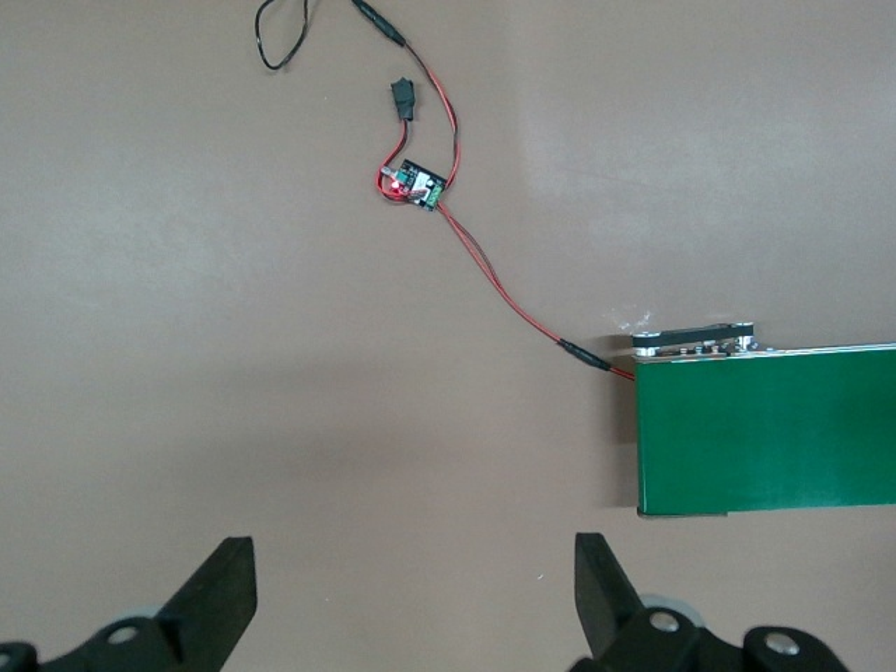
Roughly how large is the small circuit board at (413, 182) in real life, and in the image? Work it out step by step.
Physical size ≈ 5.3 cm
Edge pixels: (394, 173), (440, 196)
Size in pixels = sqrt((440 - 394)^2 + (196 - 173)^2) = 51 px
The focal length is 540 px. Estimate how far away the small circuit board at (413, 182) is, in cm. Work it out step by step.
Depth = focal length * physical size / size in pixels = 540 * 5.3 / 51 = 56.1 cm
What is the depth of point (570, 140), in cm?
54.3
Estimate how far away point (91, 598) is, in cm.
65.1
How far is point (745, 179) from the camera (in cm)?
53.7
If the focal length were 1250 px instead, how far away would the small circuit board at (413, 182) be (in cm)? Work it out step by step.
Depth = focal length * physical size / size in pixels = 1250 * 5.3 / 51 = 129.9 cm
